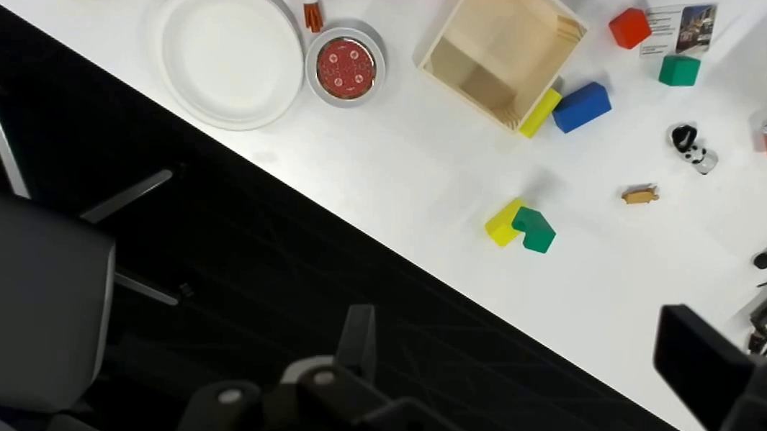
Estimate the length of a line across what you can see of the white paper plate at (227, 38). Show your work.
True span ≈ 14.8 cm
Edge pixels: (157, 61), (302, 61)
Apparent span = 302 - 157 = 145 px
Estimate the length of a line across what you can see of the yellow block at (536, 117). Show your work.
True span ≈ 5.9 cm
Edge pixels: (524, 135), (556, 92)
Apparent span = √((556 - 524)² + (135 - 92)²) = 54 px
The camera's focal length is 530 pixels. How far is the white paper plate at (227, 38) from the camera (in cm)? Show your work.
Depth = focal length · true span / apparent span = 530 · 14.8 / 145 = 54.1 cm
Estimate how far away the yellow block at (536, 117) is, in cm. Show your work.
Depth = focal length · true span / apparent span = 530 · 5.9 / 54 = 57.9 cm
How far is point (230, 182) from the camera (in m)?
1.39
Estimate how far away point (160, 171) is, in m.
1.31
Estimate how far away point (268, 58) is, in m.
0.57
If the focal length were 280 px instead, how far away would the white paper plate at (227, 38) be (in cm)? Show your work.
Depth = focal length · true span / apparent span = 280 · 14.8 / 145 = 28.6 cm
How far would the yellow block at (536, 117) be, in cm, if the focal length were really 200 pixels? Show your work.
Depth = focal length · true span / apparent span = 200 · 5.9 / 54 = 21.9 cm
